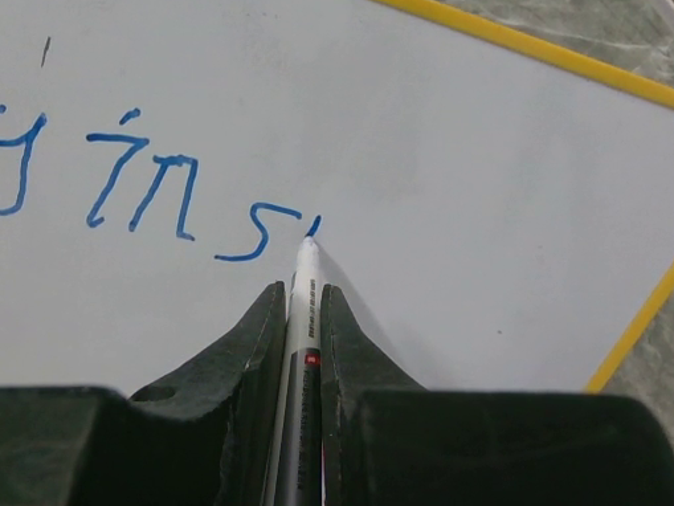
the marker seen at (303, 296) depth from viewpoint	15.4 centimetres
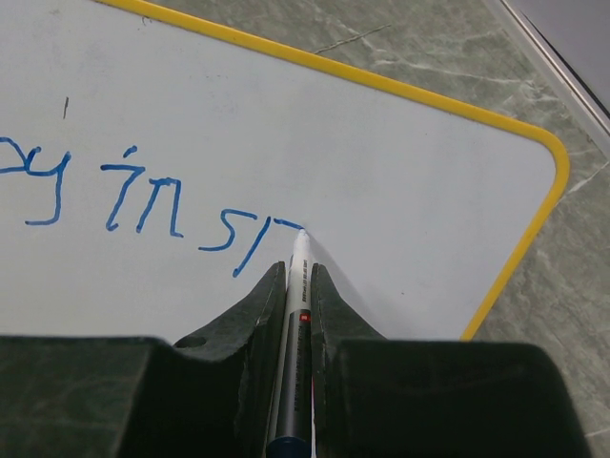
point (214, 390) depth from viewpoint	4.9 centimetres
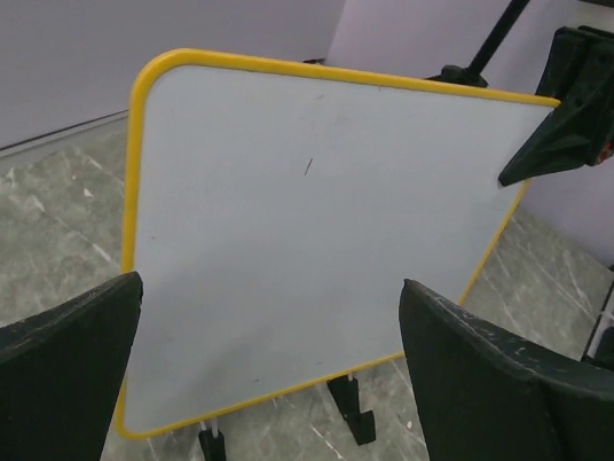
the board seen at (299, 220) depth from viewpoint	28.7 centimetres
